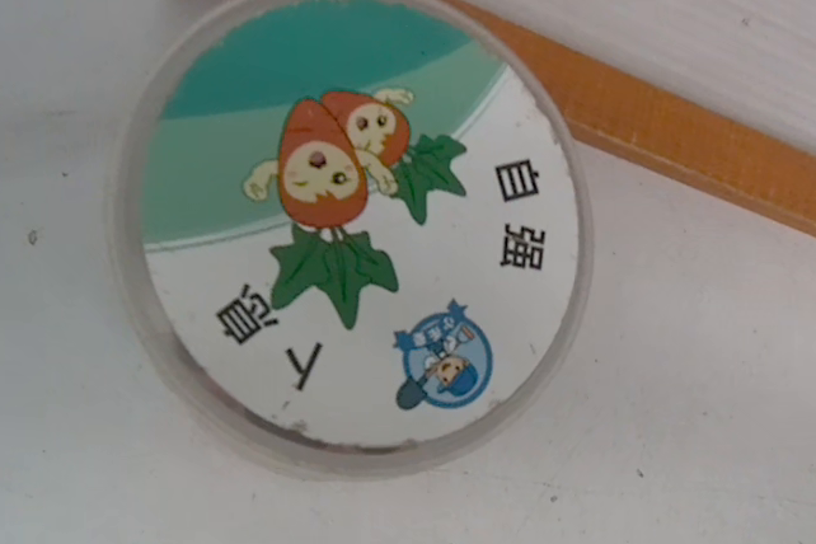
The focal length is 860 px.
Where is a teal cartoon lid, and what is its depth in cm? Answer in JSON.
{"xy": [345, 205], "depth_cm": 14.7}
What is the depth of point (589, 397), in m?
0.247
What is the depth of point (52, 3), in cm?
21.0
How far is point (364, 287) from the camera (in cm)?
14.6
